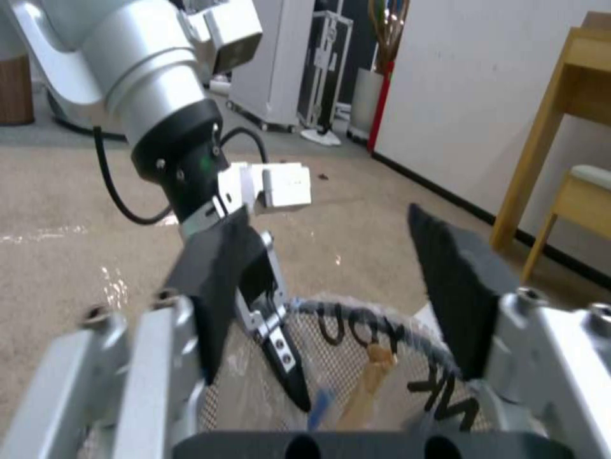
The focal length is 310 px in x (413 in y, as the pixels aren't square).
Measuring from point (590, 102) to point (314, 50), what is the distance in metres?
1.801

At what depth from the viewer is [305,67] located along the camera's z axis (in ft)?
8.530

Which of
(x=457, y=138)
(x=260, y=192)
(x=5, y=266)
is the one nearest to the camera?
(x=260, y=192)

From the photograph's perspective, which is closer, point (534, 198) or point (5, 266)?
point (5, 266)

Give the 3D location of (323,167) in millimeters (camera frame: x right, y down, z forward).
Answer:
(100, -284, 1957)

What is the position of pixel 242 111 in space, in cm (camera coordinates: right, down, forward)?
(-50.8, -68.4, 243.9)

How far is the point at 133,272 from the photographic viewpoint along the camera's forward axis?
0.720 meters

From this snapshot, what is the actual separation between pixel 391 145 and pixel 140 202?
1942 millimetres

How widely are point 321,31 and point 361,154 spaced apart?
2.657 ft

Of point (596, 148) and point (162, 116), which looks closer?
point (162, 116)

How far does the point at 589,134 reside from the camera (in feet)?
5.178

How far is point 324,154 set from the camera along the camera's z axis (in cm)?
224.8

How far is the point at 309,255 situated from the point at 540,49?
167.2cm

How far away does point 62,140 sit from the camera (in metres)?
1.188

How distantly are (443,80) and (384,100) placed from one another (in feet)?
1.636

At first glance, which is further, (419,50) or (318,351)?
(419,50)

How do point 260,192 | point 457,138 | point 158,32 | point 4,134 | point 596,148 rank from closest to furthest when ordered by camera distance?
point 158,32 < point 260,192 < point 4,134 < point 596,148 < point 457,138

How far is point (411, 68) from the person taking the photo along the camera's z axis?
7.490 feet

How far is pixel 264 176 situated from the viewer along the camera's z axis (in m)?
0.253

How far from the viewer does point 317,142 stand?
2479mm

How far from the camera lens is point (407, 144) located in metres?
2.357

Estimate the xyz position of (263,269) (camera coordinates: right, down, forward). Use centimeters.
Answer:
(-3.1, 2.2, 22.2)

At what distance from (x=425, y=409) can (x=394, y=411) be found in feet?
0.076
